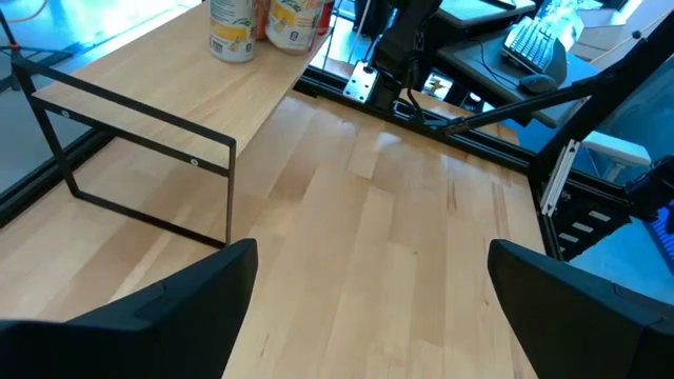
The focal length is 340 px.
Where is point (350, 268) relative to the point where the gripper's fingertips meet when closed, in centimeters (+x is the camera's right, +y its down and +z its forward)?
(0.4, 8.3, 34.9)

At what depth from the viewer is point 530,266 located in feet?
0.28

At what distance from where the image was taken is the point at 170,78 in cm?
38.6

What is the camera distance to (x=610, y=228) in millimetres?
749

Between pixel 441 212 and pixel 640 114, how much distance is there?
2.60 m

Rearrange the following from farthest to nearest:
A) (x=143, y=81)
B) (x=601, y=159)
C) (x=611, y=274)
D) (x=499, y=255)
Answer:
(x=611, y=274)
(x=601, y=159)
(x=143, y=81)
(x=499, y=255)

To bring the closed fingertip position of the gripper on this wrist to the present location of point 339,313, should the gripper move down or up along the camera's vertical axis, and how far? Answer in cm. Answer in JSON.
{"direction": "down", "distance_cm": 12.6}

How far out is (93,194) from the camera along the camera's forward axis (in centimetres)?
42.8

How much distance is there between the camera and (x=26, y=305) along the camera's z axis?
330mm

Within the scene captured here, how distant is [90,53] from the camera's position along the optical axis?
6.265 ft

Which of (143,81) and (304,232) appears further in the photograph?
(304,232)

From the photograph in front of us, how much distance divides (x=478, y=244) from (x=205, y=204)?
423mm

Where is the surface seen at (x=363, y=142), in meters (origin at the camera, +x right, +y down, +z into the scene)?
(0.045, -0.096, 0.649)

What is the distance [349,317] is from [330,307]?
0.03 meters

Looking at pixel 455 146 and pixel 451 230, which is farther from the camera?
pixel 455 146

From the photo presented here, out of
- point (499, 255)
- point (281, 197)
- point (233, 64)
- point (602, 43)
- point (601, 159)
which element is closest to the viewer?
point (499, 255)

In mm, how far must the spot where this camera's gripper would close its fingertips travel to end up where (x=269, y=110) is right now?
325

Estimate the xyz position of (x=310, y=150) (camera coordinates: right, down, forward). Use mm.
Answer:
(-52, -75, 594)

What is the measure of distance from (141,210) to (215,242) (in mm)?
105

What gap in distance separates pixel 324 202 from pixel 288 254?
4.33 inches

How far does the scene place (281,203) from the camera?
500 millimetres

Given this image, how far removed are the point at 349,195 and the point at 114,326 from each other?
1.626 ft

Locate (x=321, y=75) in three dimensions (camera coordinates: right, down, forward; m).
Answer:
(-0.040, -0.256, 0.739)

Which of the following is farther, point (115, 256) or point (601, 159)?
point (601, 159)

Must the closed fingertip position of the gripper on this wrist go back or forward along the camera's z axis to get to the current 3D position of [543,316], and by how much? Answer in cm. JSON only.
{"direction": "back", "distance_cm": 2.9}

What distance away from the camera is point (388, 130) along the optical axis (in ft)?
2.29

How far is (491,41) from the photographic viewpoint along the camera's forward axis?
101.8cm
